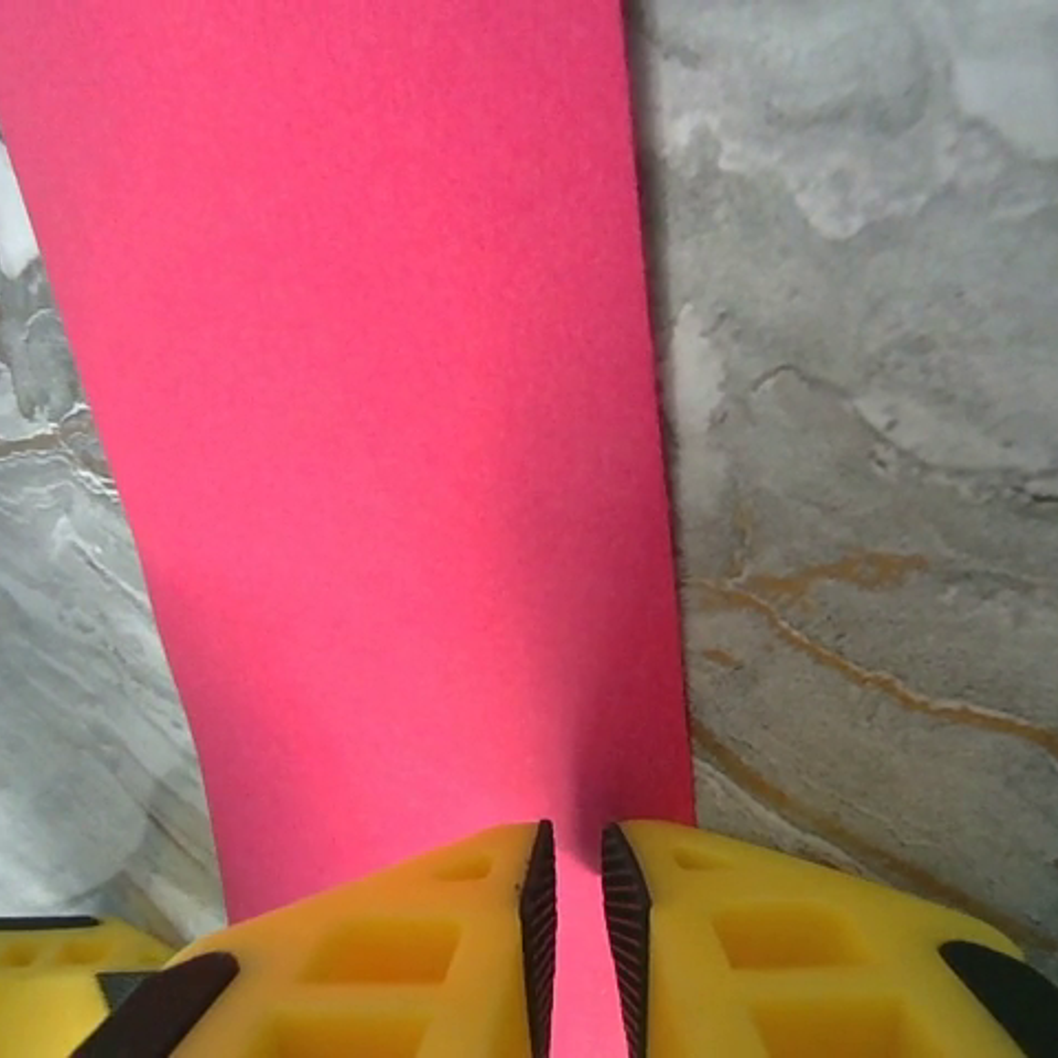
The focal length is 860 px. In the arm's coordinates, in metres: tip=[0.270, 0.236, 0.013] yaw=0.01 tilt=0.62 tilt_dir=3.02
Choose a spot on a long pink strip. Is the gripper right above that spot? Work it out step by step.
Long pink strip: pixel (338, 230)
Spot straight below the gripper: (591, 852)
Error right in the picture: about -0.026 m
Error up in the picture: about 0.064 m
Picture right, in the arm's axes = (cos(yaw), sin(yaw)) = (cos(0.01), sin(0.01)) = (1.000, 0.010)
Picture up, in the arm's axes = (-sin(yaw), cos(yaw)) = (-0.010, 1.000)
Move = error right * picture right + error up * picture up = -0.026 * (1.000, 0.010) + 0.064 * (-0.010, 1.000) = (-0.027, 0.064) m
New position = tip + move = (0.270, 0.236) + (-0.027, 0.064) = (0.243, 0.300) m
Length of the move = sqrt((-0.027)^2 + 0.064^2) = 0.069 m
Lined up (within 0.02 m)? 0.069 >= 0.02, so no
